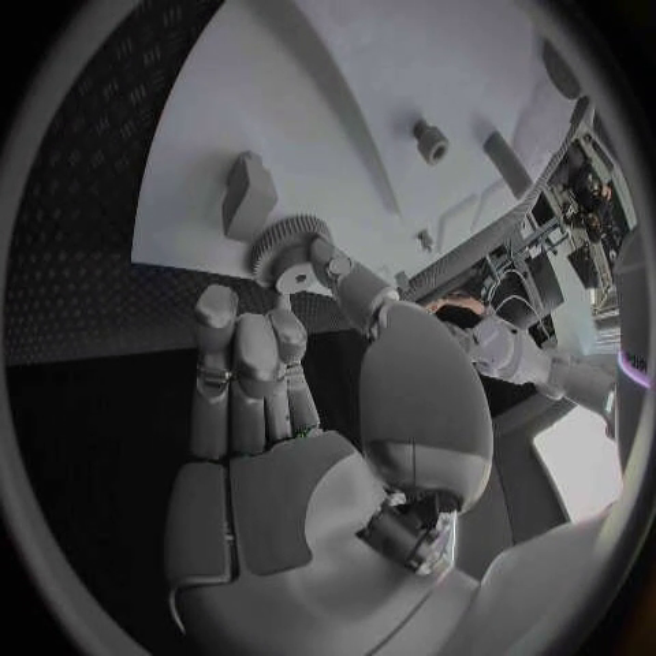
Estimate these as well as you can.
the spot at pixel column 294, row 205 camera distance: 9.8 cm
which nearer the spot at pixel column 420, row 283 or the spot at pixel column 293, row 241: the spot at pixel column 293, row 241
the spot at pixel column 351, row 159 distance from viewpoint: 8.3 cm
